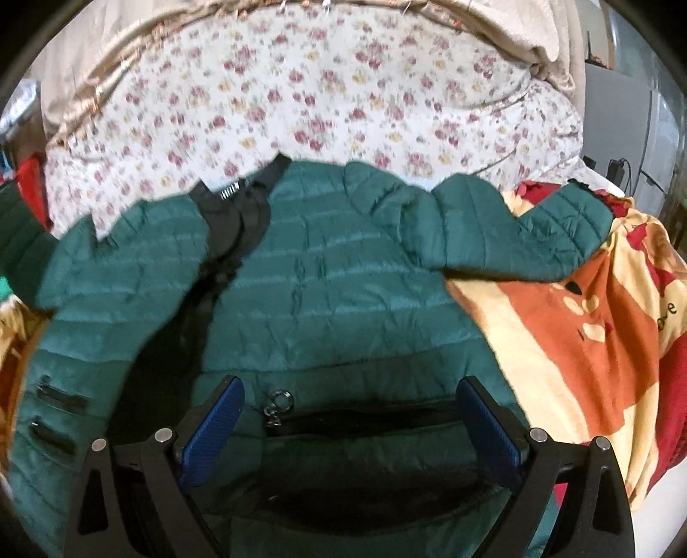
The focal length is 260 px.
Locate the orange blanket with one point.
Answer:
(600,343)

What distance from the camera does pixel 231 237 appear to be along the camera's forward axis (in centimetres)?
27.2

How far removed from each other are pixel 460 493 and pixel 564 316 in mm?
217

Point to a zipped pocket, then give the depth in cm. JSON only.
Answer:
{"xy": [365, 419], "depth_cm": 13.0}

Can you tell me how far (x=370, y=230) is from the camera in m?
0.27

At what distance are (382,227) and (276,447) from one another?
0.23 metres

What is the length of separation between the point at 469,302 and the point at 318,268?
14.5cm

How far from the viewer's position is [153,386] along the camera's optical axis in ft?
0.46

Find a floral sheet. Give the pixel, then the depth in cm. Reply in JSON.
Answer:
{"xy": [326, 98], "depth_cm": 36.5}

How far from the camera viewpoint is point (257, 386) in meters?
0.14

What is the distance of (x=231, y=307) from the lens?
0.650ft

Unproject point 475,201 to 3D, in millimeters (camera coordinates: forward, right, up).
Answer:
(258, 146, 116)

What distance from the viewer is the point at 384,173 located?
1.100 ft

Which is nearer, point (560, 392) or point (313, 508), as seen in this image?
point (313, 508)

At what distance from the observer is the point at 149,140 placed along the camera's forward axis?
1.143 ft

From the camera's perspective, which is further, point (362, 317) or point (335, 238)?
point (335, 238)

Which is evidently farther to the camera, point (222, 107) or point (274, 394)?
point (222, 107)

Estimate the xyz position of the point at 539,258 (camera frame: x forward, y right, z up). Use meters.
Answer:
(0.284, 0.260, 0.062)

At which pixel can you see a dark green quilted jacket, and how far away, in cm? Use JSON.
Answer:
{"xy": [335, 274], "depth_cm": 22.7}

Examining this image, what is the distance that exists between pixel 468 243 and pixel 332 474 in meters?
0.23

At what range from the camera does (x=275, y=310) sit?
196 millimetres
